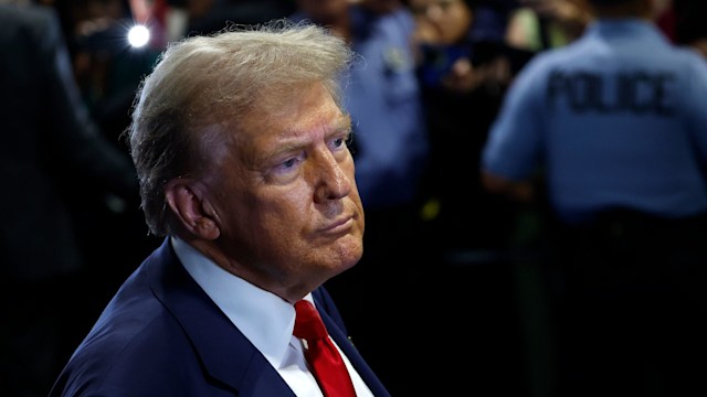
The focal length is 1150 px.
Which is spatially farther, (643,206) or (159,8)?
(159,8)

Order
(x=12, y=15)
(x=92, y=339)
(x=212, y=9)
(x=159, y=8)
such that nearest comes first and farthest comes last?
(x=92, y=339) → (x=12, y=15) → (x=212, y=9) → (x=159, y=8)

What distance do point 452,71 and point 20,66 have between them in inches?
65.9

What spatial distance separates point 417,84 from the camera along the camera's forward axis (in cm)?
437

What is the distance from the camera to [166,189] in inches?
71.7

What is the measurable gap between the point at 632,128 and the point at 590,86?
188 mm

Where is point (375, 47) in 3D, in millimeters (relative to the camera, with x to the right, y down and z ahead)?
(79, -550, 4199)

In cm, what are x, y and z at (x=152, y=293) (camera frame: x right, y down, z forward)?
(-31, 15, 181)

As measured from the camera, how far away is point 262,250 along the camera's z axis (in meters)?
1.83

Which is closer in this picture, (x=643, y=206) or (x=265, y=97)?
(x=265, y=97)

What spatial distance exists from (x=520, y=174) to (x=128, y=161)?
1.36 m

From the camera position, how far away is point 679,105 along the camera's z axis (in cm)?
358

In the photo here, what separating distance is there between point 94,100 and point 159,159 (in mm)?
2600

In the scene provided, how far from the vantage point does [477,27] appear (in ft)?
15.4

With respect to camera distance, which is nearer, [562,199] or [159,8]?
[562,199]

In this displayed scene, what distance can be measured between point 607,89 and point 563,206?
0.43 m

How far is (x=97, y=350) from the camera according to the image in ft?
5.57

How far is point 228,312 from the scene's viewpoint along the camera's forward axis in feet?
6.01

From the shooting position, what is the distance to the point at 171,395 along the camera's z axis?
167 cm

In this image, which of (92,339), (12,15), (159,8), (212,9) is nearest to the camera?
(92,339)

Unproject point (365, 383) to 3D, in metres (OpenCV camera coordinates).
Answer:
(0.02, 0.33, 2.05)

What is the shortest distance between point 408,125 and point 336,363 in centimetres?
234

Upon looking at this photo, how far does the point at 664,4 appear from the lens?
16.5 ft
